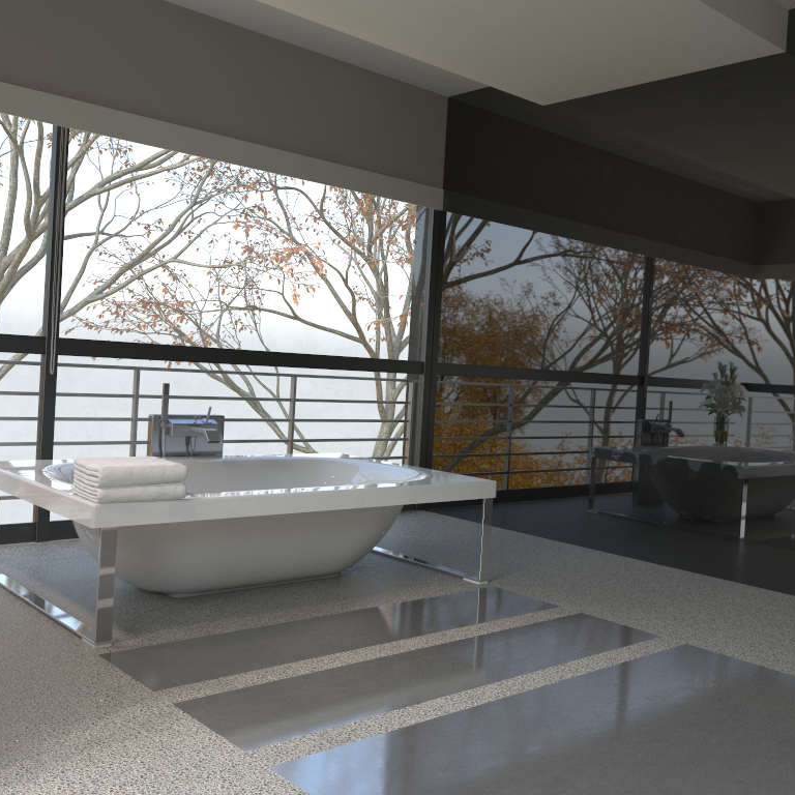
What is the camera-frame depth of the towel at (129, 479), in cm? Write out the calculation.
Opposite edges: (73, 480), (186, 477)
Real size across the line of sight ~ 41.4 cm
Size in pixels = sqrt((186 - 73)**2 + (480 - 477)**2) = 113 px
Focal length ~ 920 px
Distance = focal length * real size / size in pixels = 920 * 41.4 / 113 = 337.1 cm
